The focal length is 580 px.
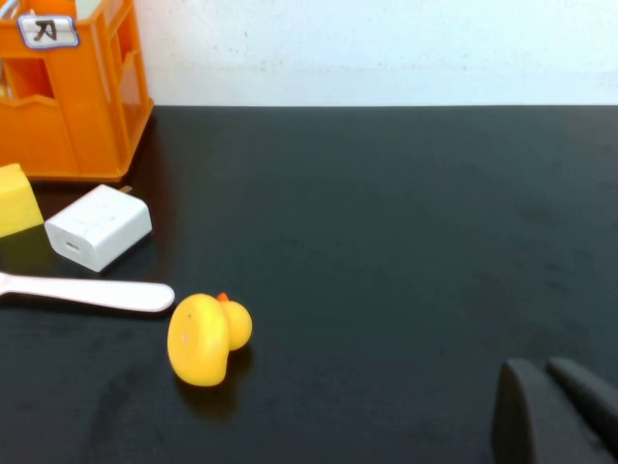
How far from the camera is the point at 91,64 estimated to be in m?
0.403

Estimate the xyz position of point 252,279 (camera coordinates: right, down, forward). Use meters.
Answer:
(-0.036, 0.023, 0.387)

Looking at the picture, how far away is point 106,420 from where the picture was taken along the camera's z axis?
0.307 m

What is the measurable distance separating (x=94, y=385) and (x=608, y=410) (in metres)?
0.288

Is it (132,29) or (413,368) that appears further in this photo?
(132,29)

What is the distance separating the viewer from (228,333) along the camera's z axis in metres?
0.315

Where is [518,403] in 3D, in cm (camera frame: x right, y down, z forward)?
(3.6, 2.7, 10.1)

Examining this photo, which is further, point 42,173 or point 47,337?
point 42,173

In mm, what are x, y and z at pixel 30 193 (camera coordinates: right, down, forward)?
(-192, -35, 410)

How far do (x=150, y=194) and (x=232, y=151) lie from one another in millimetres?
86

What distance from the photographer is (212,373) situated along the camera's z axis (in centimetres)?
31.0

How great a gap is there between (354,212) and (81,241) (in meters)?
0.194

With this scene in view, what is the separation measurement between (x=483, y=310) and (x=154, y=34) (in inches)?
14.41

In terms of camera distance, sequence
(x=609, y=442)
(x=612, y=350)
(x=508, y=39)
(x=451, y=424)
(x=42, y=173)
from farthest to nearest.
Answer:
1. (x=508, y=39)
2. (x=42, y=173)
3. (x=612, y=350)
4. (x=451, y=424)
5. (x=609, y=442)

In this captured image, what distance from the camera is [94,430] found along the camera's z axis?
0.995ft

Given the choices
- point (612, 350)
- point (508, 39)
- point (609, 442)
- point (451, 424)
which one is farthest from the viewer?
point (508, 39)

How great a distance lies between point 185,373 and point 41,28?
0.246 meters

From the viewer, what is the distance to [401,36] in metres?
0.529

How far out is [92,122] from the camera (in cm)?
43.1

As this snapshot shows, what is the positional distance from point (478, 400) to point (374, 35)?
34.5 cm

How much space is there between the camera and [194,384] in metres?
0.314

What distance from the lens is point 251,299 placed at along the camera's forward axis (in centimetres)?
37.4

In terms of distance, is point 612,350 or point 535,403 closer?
point 535,403
